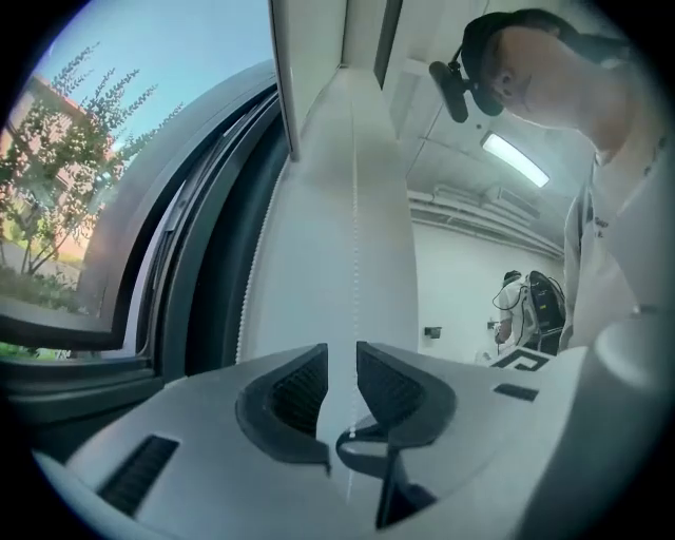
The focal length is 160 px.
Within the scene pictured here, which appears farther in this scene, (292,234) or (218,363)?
(292,234)

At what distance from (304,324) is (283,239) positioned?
4.60 inches

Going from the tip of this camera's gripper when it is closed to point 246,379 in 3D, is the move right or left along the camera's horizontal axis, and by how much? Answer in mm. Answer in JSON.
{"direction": "left", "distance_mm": 51}

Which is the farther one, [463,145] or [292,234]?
[463,145]

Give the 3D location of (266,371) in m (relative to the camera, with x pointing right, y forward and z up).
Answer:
(-0.036, 0.066, -0.051)

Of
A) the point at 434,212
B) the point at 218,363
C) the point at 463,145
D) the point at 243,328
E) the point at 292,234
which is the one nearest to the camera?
the point at 218,363

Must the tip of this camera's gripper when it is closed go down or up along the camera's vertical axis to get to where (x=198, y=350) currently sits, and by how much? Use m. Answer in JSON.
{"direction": "down", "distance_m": 0.040}

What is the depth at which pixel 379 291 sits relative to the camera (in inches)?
7.76

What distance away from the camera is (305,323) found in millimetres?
183

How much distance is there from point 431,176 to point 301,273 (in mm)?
2183

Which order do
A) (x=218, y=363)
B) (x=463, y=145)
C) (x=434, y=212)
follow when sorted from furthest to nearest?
(x=434, y=212) > (x=463, y=145) > (x=218, y=363)

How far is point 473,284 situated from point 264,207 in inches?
98.98

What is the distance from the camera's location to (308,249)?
0.210m

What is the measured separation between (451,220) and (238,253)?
2537mm

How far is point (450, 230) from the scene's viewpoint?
2.030 m

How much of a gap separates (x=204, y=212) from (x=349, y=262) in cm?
18.5

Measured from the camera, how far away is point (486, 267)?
1.885m

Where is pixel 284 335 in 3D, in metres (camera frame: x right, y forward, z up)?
(-0.066, 0.177, -0.081)

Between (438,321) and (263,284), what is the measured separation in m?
1.990

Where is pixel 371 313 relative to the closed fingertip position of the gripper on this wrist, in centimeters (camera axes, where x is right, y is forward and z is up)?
(3.2, 7.9, -0.3)

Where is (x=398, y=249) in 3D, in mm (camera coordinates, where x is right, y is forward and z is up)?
(83, 215, 26)

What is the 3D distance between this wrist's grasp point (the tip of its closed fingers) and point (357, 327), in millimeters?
77

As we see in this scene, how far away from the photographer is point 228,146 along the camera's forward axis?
16.5 centimetres

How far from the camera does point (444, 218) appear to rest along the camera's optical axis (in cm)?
191.5

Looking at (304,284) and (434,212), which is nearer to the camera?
(304,284)

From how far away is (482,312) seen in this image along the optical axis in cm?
166.7

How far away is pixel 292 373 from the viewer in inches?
2.69
